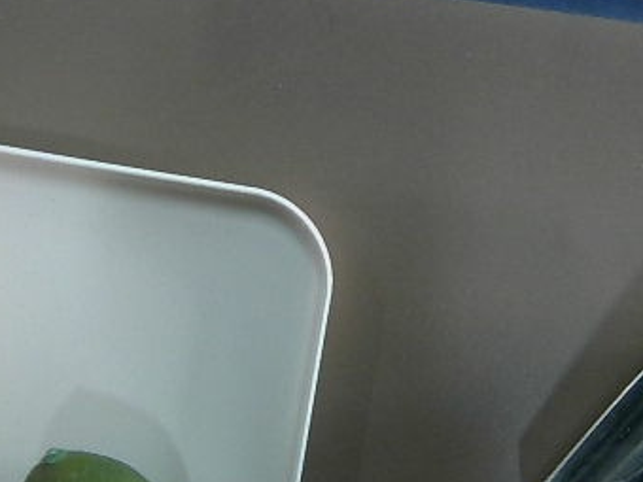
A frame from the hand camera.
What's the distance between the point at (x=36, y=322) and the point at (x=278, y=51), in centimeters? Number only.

14.7

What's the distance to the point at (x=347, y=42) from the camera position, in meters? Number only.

0.329

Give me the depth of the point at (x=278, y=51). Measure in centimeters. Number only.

33.3

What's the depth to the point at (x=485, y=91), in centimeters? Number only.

32.4

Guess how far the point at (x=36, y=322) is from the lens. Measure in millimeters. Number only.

362

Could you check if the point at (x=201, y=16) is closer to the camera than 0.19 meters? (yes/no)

No.

